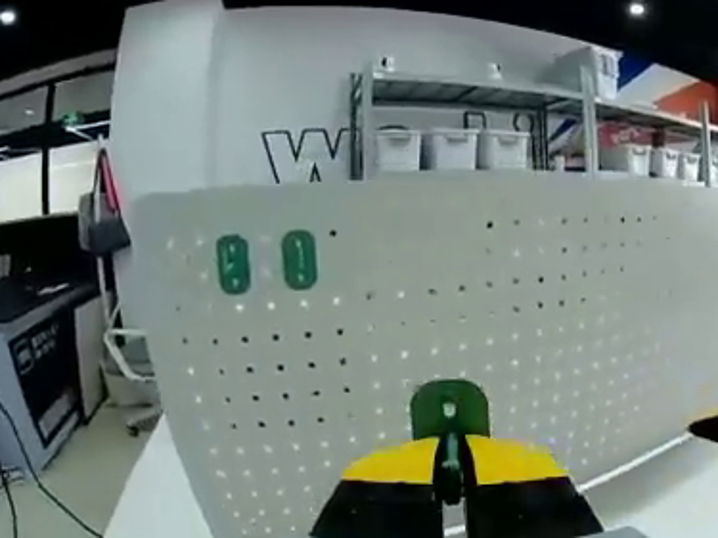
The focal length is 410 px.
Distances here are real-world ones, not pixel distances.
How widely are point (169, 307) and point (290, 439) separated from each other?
0.149 m

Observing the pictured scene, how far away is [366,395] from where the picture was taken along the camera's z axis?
33.2 cm

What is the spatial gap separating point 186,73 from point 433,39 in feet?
5.796

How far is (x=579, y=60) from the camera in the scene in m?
2.348

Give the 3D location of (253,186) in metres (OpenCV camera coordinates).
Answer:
(-0.081, -0.060, 0.294)

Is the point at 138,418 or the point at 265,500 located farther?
the point at 138,418

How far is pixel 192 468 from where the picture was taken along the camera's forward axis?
324mm

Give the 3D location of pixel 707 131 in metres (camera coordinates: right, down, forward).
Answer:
(2.901, -1.179, 2.335)

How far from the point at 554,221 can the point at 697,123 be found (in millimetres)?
3591

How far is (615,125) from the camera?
290.5cm

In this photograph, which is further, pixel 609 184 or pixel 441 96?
pixel 441 96

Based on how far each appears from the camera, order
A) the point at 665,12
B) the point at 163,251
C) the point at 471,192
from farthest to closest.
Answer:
the point at 665,12 > the point at 471,192 > the point at 163,251

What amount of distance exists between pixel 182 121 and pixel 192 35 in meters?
0.579

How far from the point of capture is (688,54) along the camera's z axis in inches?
107.33

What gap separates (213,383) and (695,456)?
598 mm

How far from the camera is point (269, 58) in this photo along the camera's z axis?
2499 mm

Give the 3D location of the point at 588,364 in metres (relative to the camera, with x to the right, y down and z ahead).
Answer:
(0.231, 0.103, 0.360)

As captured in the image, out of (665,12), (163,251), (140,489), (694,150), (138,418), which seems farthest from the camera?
(694,150)

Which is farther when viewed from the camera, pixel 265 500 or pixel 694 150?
pixel 694 150

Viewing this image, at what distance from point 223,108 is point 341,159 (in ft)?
3.014

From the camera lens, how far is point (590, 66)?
7.431ft

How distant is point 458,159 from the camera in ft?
7.195

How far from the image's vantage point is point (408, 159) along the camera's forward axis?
2.178 m
